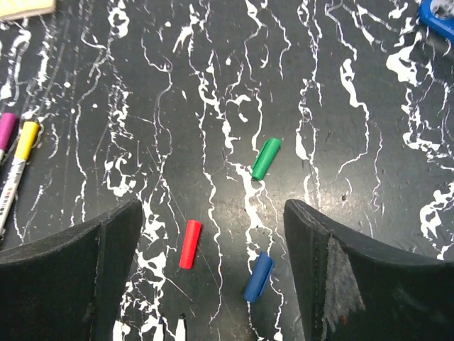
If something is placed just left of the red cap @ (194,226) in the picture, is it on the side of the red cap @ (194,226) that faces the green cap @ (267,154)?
No
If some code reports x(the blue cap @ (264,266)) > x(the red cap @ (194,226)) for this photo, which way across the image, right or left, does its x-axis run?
Right
